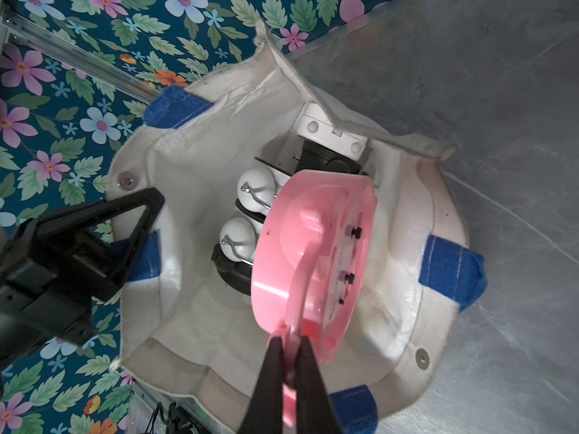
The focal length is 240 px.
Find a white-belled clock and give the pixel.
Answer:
[255, 188]

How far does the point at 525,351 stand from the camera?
0.823ft

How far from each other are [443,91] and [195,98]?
1.053 ft

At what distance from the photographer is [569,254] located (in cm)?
24.1

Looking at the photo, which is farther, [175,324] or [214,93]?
[175,324]

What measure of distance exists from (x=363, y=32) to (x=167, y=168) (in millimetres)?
391

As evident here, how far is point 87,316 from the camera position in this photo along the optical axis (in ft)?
0.54

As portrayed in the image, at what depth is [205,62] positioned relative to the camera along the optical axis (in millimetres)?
577

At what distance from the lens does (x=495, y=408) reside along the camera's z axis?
0.850ft

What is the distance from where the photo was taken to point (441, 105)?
32.2 centimetres

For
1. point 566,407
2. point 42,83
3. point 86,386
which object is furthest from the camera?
point 86,386

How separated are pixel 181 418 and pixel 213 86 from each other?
653mm

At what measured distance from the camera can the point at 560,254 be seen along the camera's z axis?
0.24m

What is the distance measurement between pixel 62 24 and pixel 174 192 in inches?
24.16

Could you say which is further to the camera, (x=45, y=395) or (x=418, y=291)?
(x=45, y=395)

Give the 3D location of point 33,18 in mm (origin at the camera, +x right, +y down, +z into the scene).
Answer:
(-557, -402, 502)

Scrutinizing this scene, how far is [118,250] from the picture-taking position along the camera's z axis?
192 mm

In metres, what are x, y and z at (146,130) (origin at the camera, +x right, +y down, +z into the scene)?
(-0.105, -0.059, 0.173)
